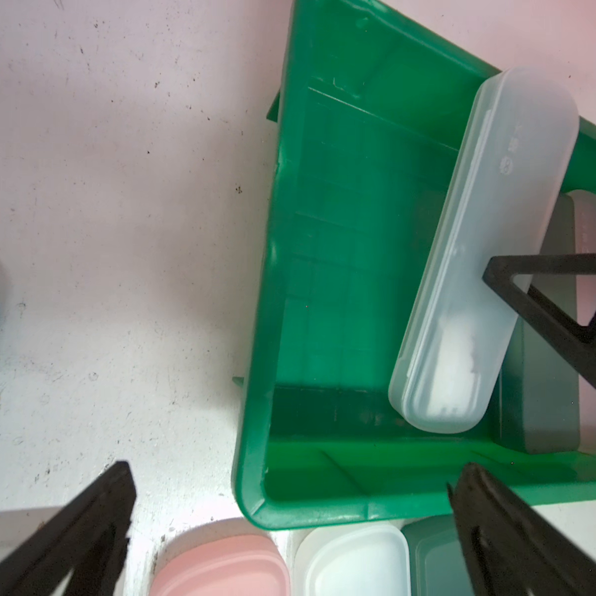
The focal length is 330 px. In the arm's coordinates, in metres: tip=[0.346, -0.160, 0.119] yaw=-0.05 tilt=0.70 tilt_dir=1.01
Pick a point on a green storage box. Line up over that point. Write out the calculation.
Green storage box: at (379, 83)
Spot straight below the gripper: (250, 437)
Offset right in the image ~ 0.089 m
Offset up in the image ~ 0.193 m
Image right, in the arm's axes = (cos(yaw), sin(yaw)) = (cos(-0.05), sin(-0.05)) = (0.999, -0.050)
Image up, in the arm's axes = (-sin(yaw), cos(yaw)) = (0.050, 0.999)
Move = offset right * image right + offset up * image up = 0.089 * (0.999, -0.050) + 0.193 * (0.050, 0.999) = (0.099, 0.188) m
Goal = tip + move = (0.346, -0.160) + (0.099, 0.188) = (0.445, 0.028) m
Length of the move = sqrt(0.099**2 + 0.188**2) = 0.212 m
Already lined up (within 0.02 m)? 0.212 >= 0.02, so no
